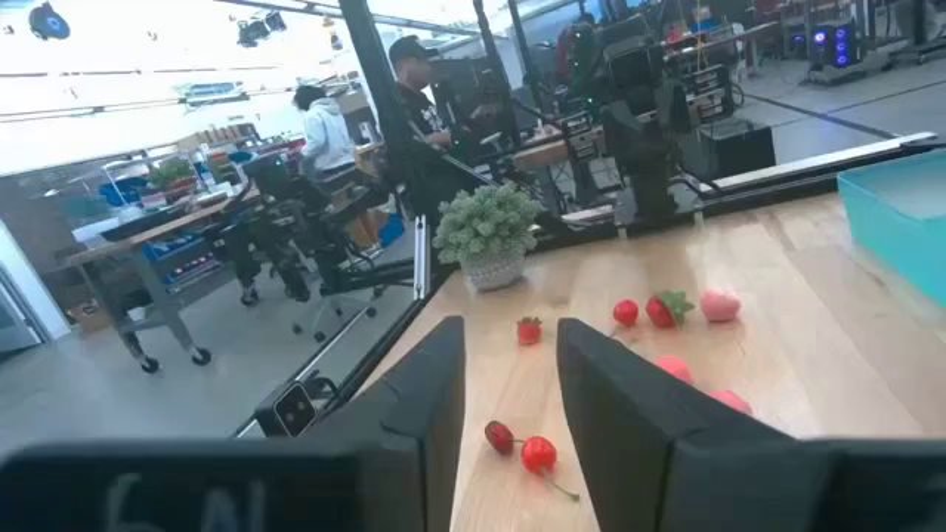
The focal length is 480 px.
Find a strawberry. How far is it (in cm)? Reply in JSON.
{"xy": [668, 308], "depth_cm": 45.1}
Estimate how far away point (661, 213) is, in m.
0.700
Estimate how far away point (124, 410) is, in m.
2.584
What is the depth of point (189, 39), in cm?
416.0
